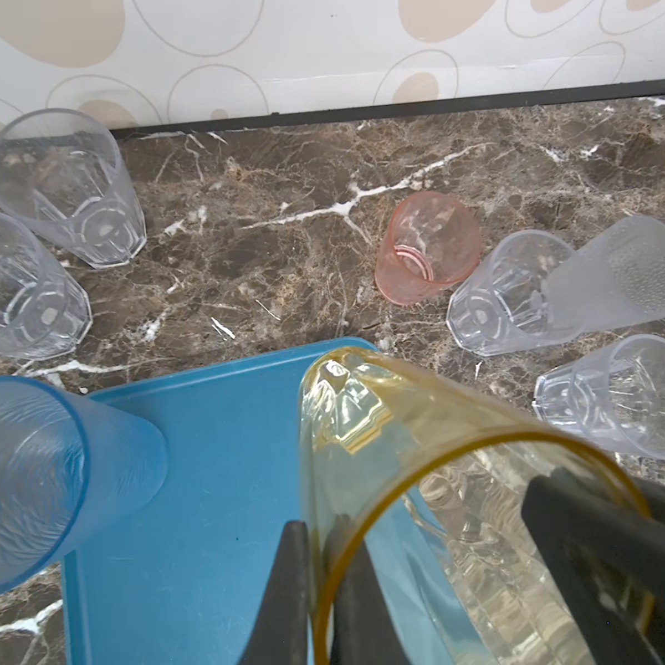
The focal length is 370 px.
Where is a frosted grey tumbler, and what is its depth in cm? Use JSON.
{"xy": [56, 174], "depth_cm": 29.0}
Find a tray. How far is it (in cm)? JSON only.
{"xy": [163, 583], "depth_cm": 27.4}
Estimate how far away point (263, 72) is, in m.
0.370
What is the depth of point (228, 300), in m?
0.335
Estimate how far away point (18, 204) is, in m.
0.255
